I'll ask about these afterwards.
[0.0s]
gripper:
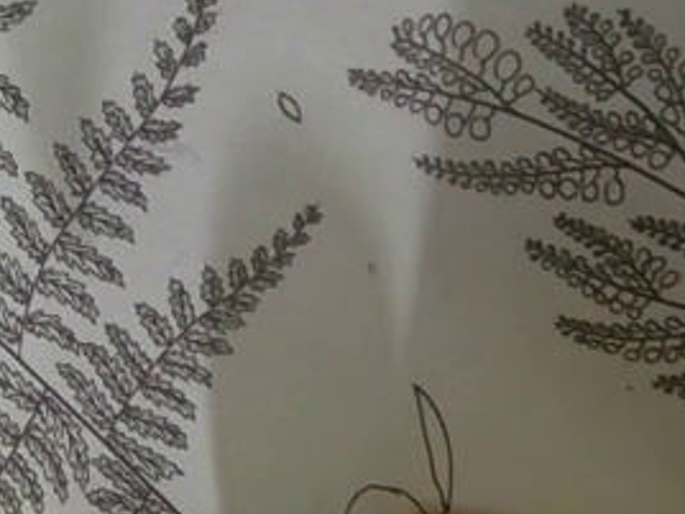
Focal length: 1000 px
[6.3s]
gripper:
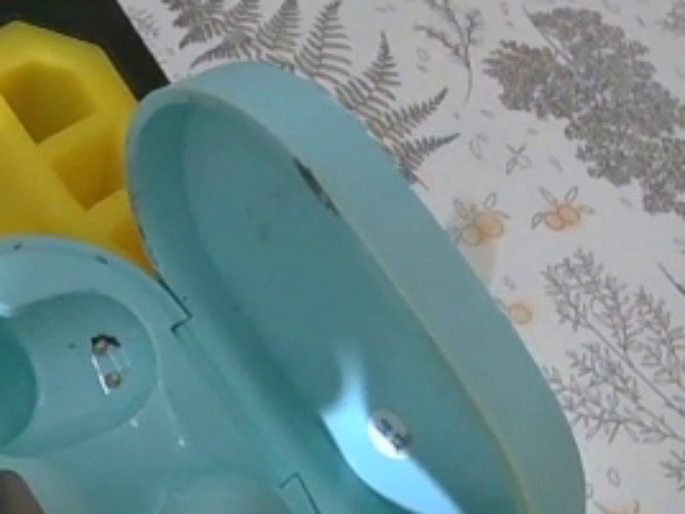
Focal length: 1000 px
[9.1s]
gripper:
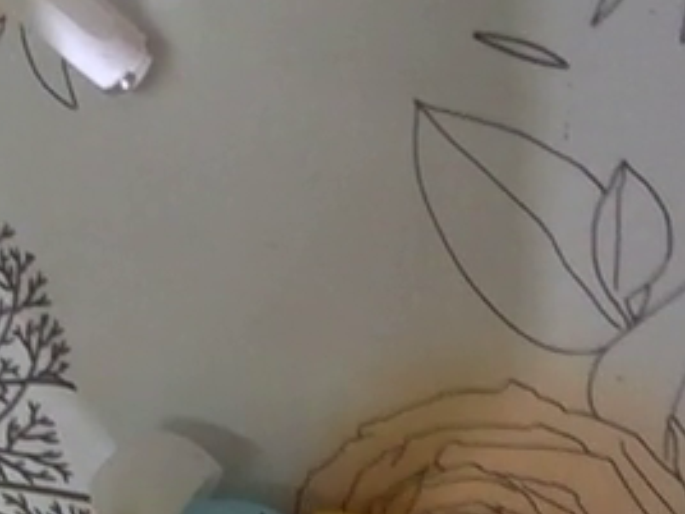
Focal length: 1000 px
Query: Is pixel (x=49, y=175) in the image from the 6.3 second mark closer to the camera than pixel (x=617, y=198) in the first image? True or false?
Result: False.
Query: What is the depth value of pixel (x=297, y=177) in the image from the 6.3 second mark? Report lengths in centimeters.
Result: Approximately 9.5 centimetres.
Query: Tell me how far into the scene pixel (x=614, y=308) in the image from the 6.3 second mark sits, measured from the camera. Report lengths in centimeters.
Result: Approximately 41.8 centimetres.
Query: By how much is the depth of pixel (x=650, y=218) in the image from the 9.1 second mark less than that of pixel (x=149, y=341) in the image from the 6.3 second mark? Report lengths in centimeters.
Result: 2.1 centimetres.
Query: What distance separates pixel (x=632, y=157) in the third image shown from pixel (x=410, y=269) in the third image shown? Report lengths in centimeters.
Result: Approximately 2.1 centimetres.
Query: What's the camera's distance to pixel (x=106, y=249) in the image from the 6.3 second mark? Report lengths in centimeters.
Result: Approximately 11.7 centimetres.
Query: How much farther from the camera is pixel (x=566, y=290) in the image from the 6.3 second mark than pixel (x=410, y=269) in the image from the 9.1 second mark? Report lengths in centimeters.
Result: 32.8 centimetres.
